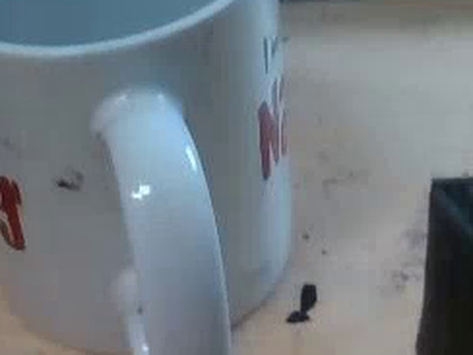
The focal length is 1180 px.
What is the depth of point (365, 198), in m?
0.32
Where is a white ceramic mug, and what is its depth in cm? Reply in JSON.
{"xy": [94, 0], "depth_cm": 31.5}
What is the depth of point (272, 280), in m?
0.30
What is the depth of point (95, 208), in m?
0.26
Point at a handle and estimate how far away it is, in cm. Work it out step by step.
Position in the image: (171, 288)
Edges: (132, 263), (219, 251)
Size in the image = sqrt((219 - 132)**2 + (263 - 251)**2) = 88 px
Actual size ~ 1.6 cm
Distance from the camera = focal length * actual size / size in the image = 1180 * 1.6 / 88 = 21.5 cm
